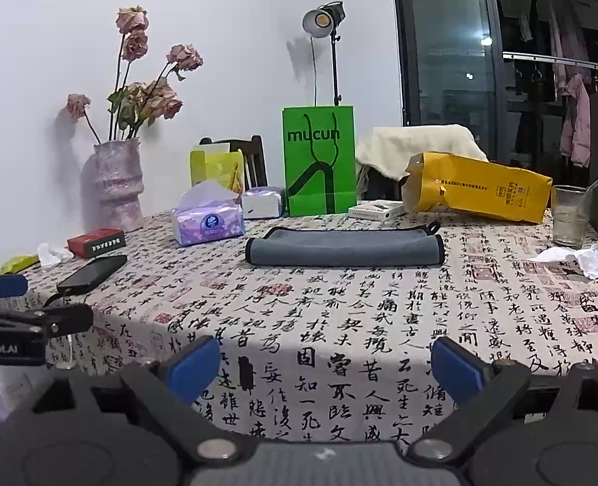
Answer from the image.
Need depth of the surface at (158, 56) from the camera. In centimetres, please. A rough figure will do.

108 cm

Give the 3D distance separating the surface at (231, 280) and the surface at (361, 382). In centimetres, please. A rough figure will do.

26 cm

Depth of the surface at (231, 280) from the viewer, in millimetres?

517 mm

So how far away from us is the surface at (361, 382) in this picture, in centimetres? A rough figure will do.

31 cm

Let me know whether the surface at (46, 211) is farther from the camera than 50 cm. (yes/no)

Yes

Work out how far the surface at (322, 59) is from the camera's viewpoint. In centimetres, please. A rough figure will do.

207 cm

